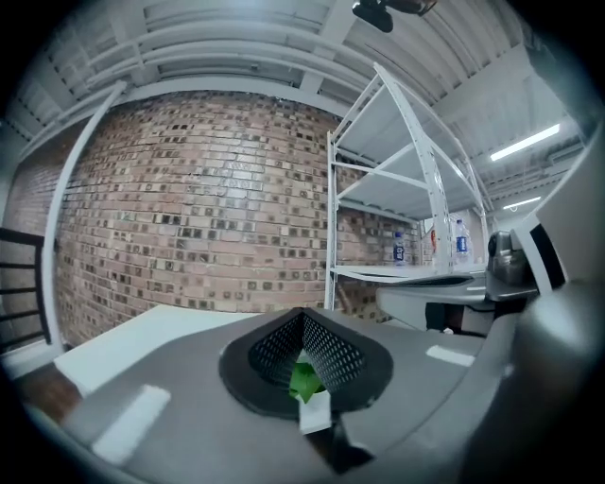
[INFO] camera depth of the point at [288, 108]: 90.3 cm
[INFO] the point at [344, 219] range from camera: 90.8 cm
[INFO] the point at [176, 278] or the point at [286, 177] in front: the point at [176, 278]
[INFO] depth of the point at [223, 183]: 70.2 cm
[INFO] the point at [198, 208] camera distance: 64.9 cm
